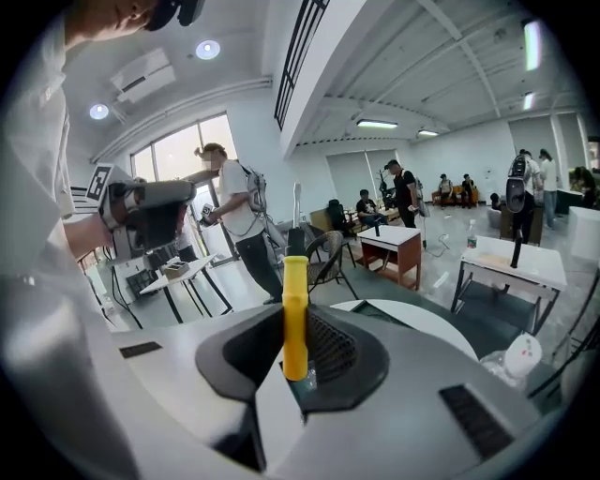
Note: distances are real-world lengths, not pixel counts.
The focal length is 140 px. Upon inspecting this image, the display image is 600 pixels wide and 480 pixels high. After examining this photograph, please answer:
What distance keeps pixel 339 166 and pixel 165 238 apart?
4.86 metres

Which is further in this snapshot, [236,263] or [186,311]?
[236,263]

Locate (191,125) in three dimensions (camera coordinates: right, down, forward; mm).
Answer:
(-3268, -3433, 3079)

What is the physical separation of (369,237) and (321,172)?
10.444 ft

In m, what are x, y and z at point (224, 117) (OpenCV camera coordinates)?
(-2.236, -3.638, 3.303)

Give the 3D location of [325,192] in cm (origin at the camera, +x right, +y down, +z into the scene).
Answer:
(86.9, -132.8, 418.6)

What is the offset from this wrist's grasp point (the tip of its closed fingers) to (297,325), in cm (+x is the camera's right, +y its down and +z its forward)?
(0.7, 1.1, -1.6)

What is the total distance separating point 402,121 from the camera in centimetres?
263.4

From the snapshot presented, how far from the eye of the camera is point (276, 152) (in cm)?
363.9

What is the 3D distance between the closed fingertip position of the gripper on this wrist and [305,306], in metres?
0.02

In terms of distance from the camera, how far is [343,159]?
13.750 ft

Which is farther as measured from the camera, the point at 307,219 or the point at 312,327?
the point at 307,219

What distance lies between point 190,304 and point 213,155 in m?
2.35

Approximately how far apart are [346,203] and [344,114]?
2634mm

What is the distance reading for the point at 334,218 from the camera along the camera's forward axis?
13.860ft

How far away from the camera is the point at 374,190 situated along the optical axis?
460.9 centimetres

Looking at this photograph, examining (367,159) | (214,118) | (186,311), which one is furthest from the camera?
(367,159)

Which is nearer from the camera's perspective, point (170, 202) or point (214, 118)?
point (170, 202)

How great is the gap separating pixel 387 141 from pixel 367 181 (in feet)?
6.63

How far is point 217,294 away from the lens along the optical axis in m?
2.17

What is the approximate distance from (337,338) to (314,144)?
15.516 feet

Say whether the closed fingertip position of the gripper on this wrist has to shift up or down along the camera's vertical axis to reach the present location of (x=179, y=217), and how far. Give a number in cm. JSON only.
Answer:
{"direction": "up", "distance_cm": 8.2}

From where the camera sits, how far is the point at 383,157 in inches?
173.11

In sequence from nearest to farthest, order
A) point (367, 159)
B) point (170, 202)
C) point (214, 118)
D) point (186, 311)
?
point (170, 202), point (186, 311), point (214, 118), point (367, 159)

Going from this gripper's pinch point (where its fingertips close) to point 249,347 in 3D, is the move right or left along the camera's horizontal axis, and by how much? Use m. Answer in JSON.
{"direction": "left", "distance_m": 0.020}

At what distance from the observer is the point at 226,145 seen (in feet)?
11.50

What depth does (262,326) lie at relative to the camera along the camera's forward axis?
0.248 ft
